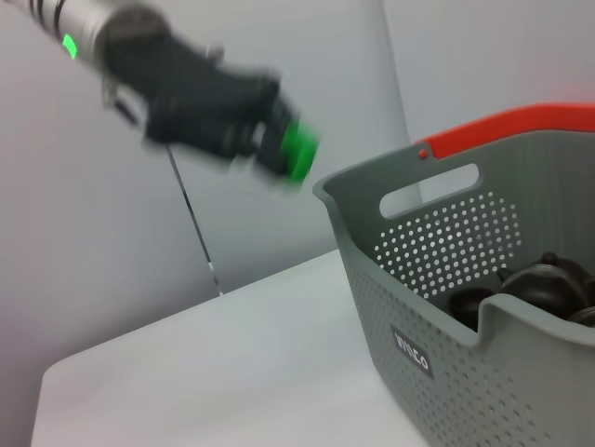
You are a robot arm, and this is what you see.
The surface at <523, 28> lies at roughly 0.572 meters from the camera.
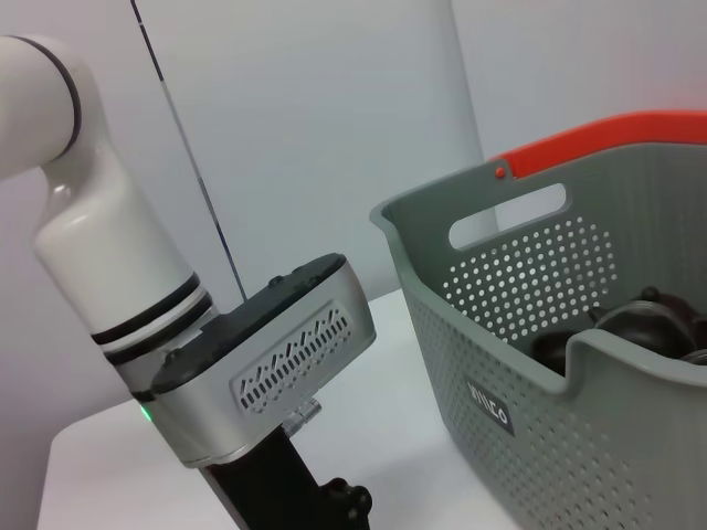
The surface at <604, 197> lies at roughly 0.568 meters from the camera.
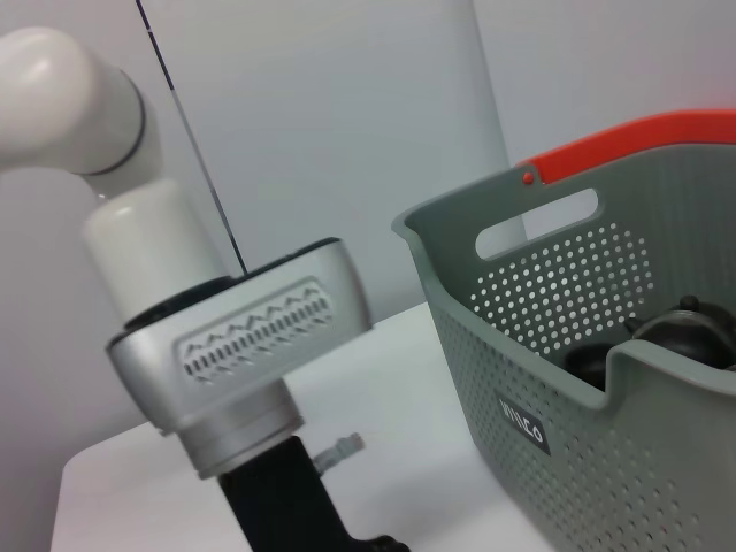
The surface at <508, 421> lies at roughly 0.405 meters from the camera.
